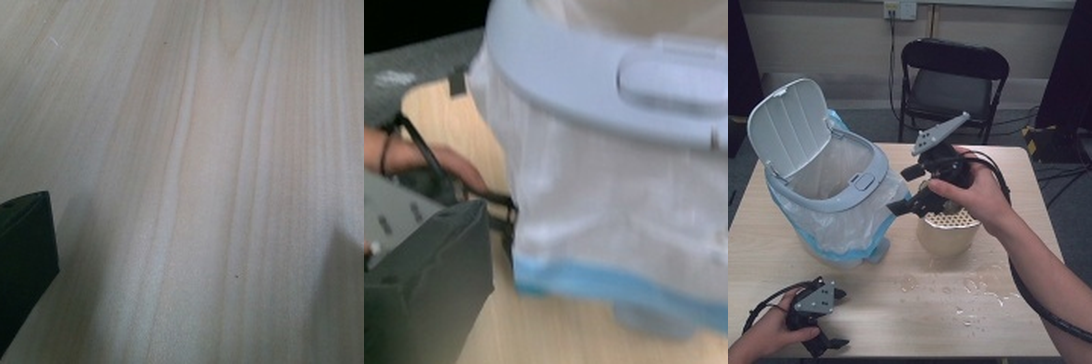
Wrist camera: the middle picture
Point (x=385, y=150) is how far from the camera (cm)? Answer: Depth: 34.2 cm.
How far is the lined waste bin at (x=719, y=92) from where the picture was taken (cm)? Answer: The lined waste bin at (x=719, y=92) sits about 12.6 cm away.
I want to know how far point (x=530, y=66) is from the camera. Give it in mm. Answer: 154 mm from the camera.
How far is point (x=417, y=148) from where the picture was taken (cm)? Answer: 33.2 cm.
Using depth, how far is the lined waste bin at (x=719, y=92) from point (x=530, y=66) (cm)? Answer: Estimated: 6.9 cm.
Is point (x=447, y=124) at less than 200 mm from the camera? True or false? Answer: False
